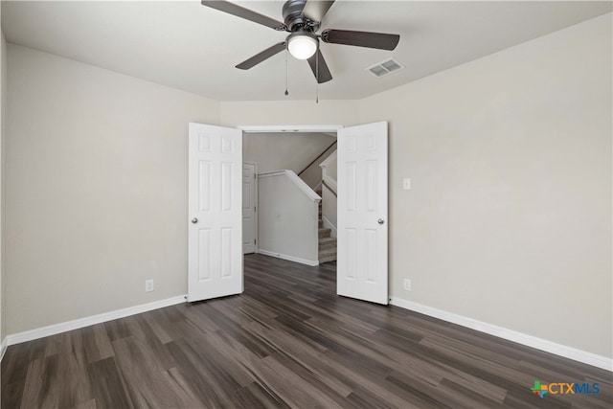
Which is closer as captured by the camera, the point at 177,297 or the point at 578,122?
the point at 578,122

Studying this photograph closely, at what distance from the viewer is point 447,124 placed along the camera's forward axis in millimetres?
2770

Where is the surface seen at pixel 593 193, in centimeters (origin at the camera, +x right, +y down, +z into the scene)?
(209, -8, 201)

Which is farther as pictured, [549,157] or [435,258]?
[435,258]

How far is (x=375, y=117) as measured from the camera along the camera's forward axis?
11.2ft

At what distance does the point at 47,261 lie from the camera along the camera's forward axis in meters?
2.45

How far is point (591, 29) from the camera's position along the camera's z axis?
79.1 inches

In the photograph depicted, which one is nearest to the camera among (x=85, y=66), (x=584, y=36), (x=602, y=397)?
(x=602, y=397)

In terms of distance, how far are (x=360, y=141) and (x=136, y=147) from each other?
2.51 m

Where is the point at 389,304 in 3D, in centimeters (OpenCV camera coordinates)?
(97, 116, 321)

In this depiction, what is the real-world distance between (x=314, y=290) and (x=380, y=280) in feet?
3.02

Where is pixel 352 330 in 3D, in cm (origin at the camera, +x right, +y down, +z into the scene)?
(43, 117, 255)

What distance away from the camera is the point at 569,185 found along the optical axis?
82.8 inches

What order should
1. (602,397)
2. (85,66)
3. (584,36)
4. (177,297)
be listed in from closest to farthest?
(602,397), (584,36), (85,66), (177,297)

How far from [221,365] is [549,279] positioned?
2.62 metres

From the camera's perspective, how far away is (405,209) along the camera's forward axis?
3115 mm

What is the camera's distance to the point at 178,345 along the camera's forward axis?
2289mm

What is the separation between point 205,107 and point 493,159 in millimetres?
3236

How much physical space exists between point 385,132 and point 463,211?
119cm

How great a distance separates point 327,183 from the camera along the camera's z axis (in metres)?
6.32

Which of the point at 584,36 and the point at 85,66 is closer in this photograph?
the point at 584,36

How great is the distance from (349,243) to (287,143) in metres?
3.88

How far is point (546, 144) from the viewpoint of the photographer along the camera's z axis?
2.20m
